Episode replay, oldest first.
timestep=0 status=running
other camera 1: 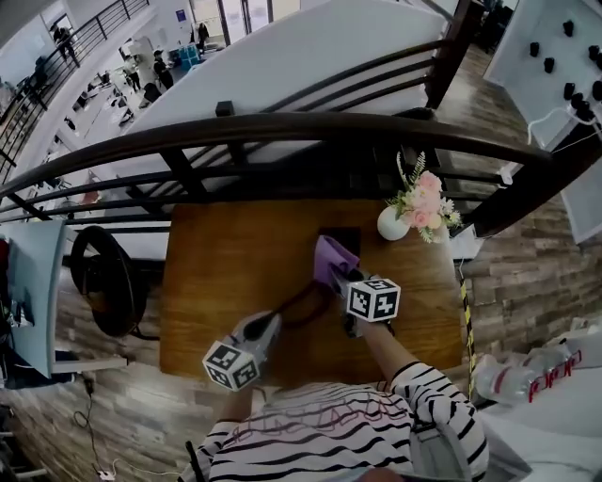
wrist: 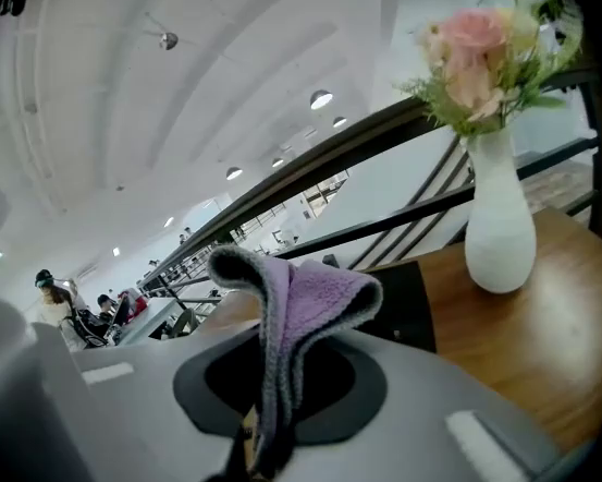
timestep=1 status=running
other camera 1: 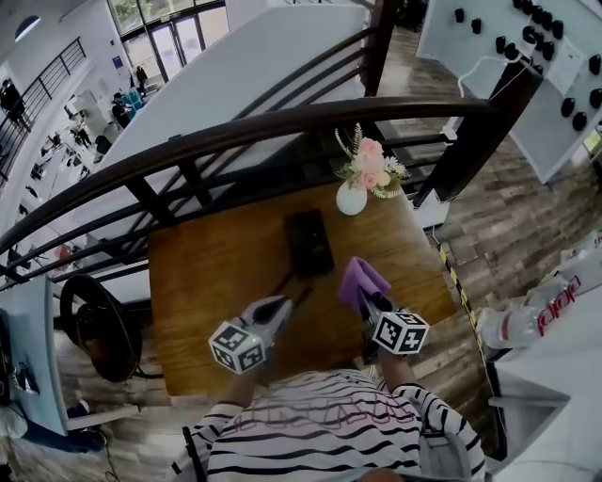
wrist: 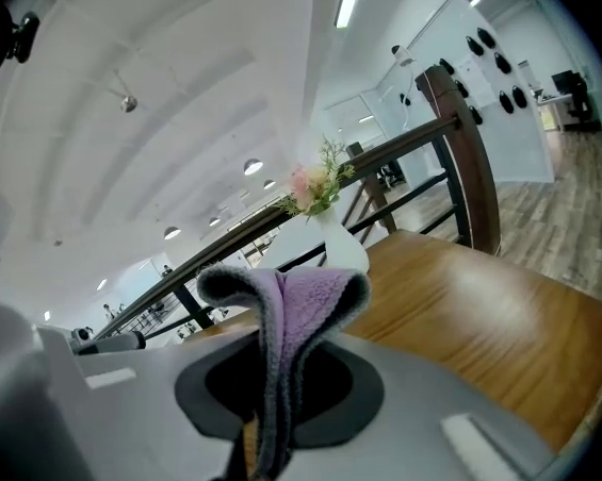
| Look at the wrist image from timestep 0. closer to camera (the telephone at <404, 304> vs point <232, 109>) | The telephone at <404, 304>. |
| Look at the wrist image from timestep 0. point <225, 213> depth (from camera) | 23.3 inches. |
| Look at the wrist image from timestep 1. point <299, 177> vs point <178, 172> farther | Point <178, 172>. |
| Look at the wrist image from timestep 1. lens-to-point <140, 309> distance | 27.2 inches. |
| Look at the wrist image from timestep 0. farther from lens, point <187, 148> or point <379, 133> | Point <187, 148>. |
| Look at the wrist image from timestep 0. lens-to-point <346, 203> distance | 73.3 inches. |
